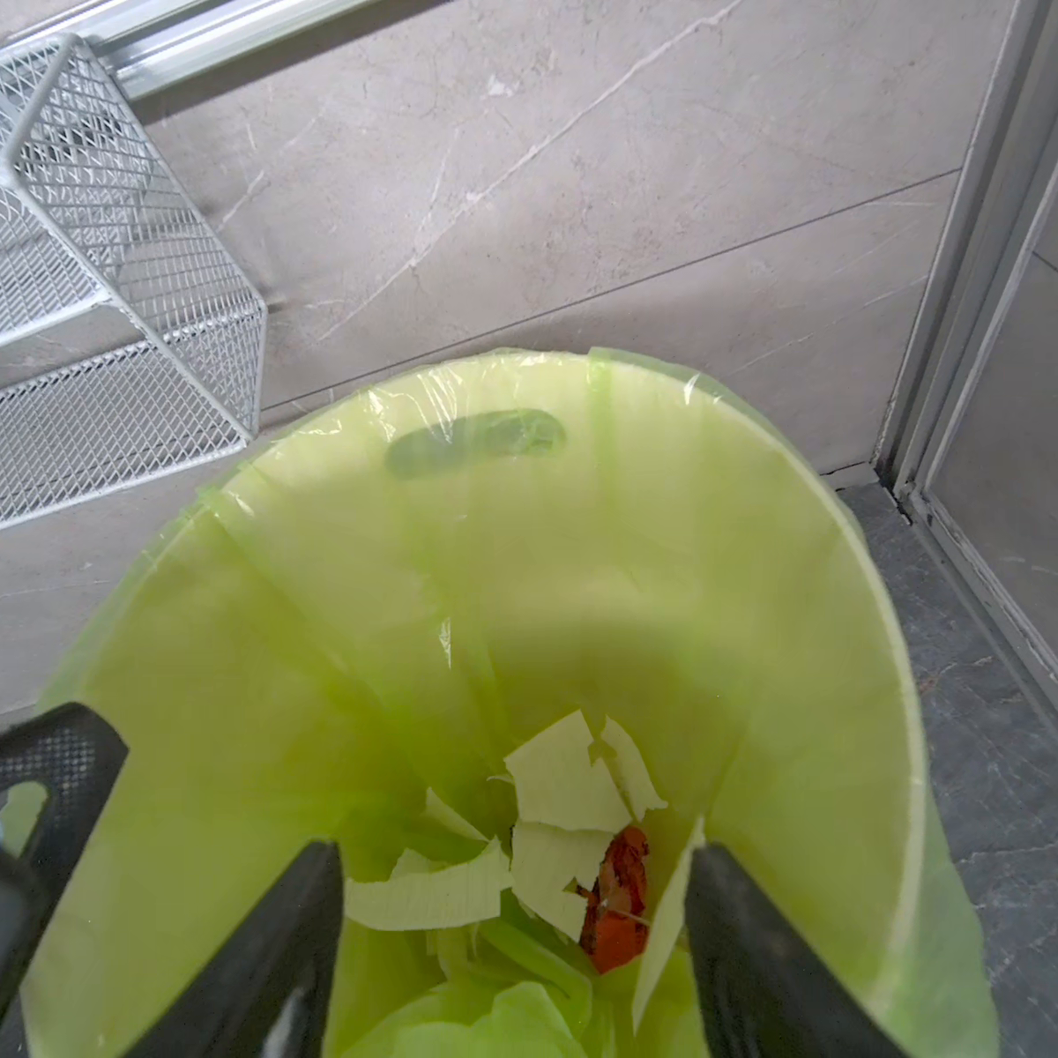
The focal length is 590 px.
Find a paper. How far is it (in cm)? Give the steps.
Position in the image: (566, 787)
Edge pixels: (518, 810), (607, 766)
Apparent span = √((607 − 518)² + (810 − 766)²) = 99 px
Real span ≈ 5.9 cm
Depth = focal length × real span ÷ apparent span = 590 × 5.9 ÷ 99 = 35.2 cm
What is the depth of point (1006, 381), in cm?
41.0
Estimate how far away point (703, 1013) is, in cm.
9.1
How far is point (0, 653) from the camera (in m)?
0.562
